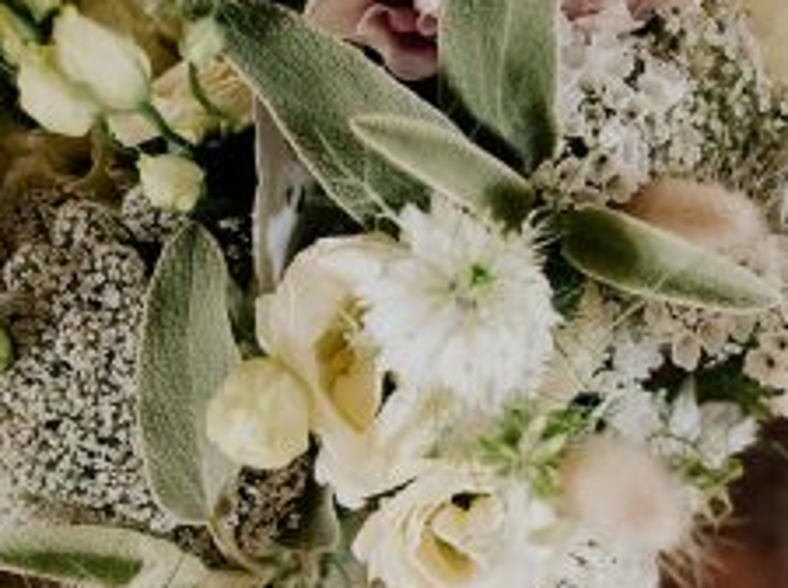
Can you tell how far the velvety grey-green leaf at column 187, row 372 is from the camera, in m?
About 0.713 m.
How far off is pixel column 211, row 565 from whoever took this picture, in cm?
About 75.9 cm.
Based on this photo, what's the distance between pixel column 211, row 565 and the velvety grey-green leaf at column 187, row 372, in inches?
About 2.5 in.
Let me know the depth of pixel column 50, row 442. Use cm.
About 74.0 cm.
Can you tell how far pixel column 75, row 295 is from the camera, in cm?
About 73.6 cm.
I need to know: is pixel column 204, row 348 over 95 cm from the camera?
No.
